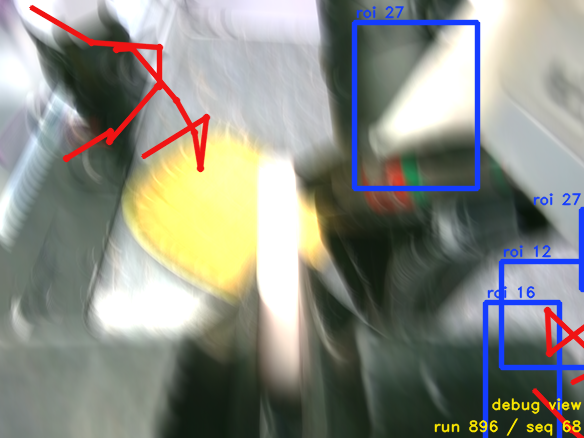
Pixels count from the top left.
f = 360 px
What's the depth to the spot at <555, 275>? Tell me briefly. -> Roughly 40.4 cm from the viewpoint.
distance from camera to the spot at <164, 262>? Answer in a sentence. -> It's 38.1 cm away.
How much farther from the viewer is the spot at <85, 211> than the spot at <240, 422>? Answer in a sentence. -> That's about 34.0 cm.
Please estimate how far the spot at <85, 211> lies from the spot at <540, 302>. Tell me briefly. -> approx 51.7 cm
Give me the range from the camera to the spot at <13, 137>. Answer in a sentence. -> It's about 44.1 cm away.
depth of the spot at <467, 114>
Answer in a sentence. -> I'd estimate 6.1 cm.
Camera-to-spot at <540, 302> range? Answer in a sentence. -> The depth is 38.6 cm.
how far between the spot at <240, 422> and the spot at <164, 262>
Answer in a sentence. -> The distance is about 34.2 cm.
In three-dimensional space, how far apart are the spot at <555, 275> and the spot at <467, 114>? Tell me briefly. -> About 44.5 cm.
